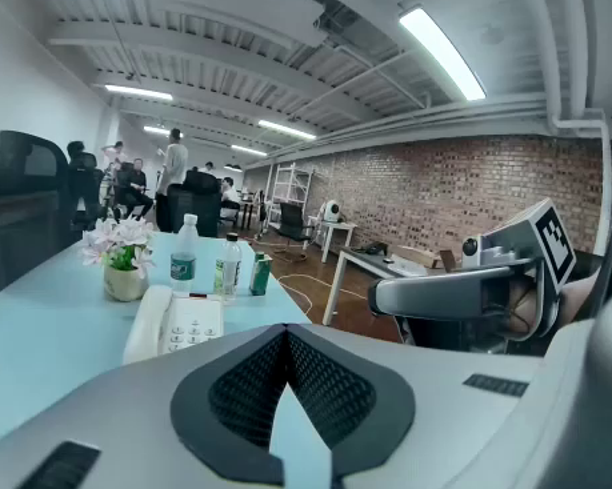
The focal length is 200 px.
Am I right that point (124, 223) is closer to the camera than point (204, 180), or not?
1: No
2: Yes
2

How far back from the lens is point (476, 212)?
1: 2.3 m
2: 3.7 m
1

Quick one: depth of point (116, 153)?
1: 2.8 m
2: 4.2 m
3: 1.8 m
1

